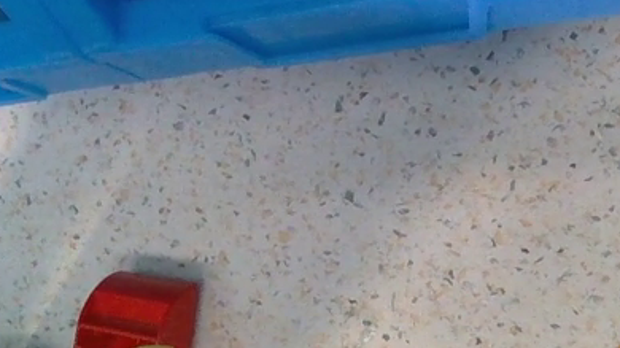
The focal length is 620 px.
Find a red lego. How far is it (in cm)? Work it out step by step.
Pixel: (134, 309)
Edges: (79, 315), (193, 332)
Size in the image = √((193 - 79)² + (332 - 315)²) = 115 px
True size ≈ 3.7 cm
Depth = focal length × true size / size in the image = 620 × 3.7 / 115 = 19.9 cm
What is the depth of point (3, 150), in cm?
24.8
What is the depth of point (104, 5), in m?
0.167
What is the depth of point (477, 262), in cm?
19.7
